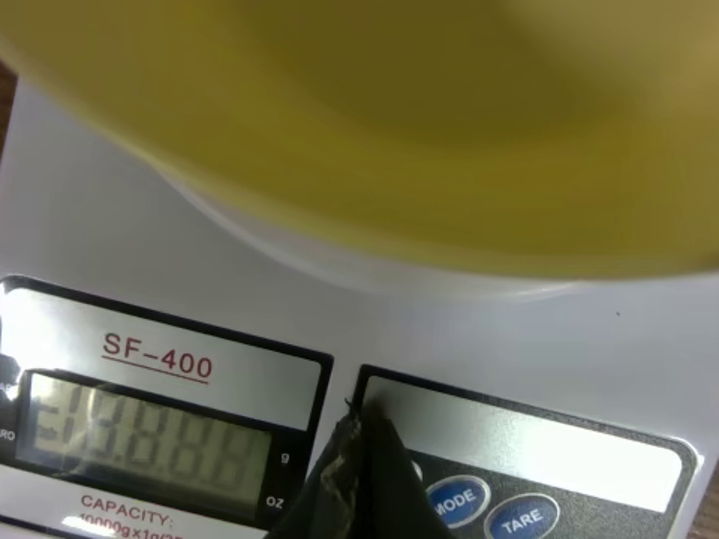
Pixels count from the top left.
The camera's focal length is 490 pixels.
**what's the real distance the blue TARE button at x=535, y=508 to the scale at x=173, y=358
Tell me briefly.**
Around 7.9 cm.

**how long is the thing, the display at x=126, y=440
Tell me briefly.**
I'd say 5.1 cm.

